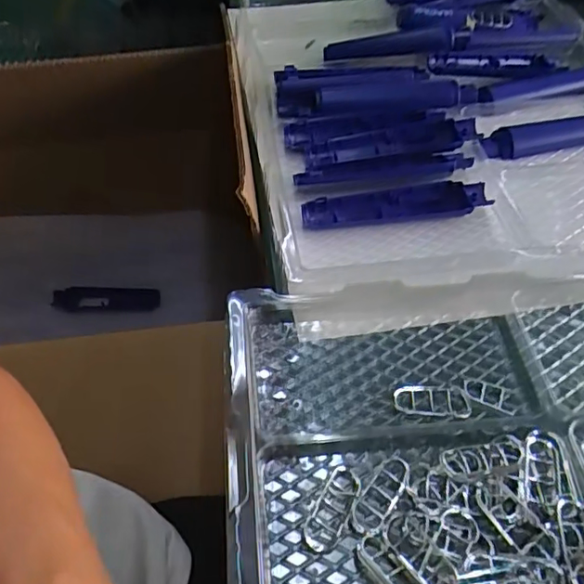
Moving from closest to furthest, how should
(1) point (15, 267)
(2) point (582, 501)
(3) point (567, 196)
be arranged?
(2) point (582, 501) → (3) point (567, 196) → (1) point (15, 267)

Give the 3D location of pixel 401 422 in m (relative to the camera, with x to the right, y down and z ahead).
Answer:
(0.074, 0.089, 0.371)

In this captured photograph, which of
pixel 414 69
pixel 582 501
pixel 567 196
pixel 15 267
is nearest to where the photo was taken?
pixel 582 501

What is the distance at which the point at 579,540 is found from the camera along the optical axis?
32.3 centimetres

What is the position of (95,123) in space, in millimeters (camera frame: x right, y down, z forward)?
(-288, -245, 761)

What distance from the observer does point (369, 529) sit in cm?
33.1

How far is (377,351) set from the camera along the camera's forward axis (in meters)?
0.404

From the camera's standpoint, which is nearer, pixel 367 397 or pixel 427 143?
pixel 367 397

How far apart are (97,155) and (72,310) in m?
0.250

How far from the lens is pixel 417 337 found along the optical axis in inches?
16.29

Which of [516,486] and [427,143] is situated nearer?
[516,486]

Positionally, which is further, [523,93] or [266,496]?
[523,93]

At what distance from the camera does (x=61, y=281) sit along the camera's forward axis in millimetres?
847

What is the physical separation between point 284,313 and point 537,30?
518 millimetres

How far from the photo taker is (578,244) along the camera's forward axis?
1.510 ft

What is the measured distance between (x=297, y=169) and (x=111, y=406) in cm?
31.0

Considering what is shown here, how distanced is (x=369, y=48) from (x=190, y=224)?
15.79 inches

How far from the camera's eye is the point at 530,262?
43.9 cm

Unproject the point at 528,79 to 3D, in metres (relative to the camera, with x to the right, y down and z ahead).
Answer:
(0.273, -0.246, 0.622)

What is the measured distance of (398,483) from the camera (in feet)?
1.139

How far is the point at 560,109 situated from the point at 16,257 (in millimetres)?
781

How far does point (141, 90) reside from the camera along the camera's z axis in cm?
68.2

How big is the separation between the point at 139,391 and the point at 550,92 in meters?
0.566
